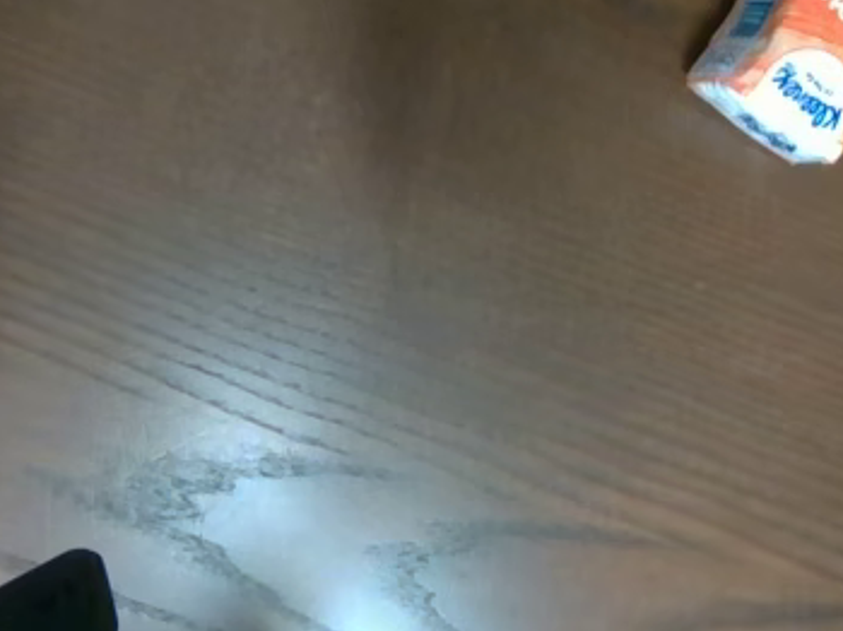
How much should the hand move in the plane at right angles to the fingers to point right at the orange pack at column 788, row 73?
Answer: 0.098 m right / 0.034 m up
Would the gripper still be short of the orange pack at column 788, row 73 after advancing 0.4 m in the direction it points? Answer yes or no.
Answer: No
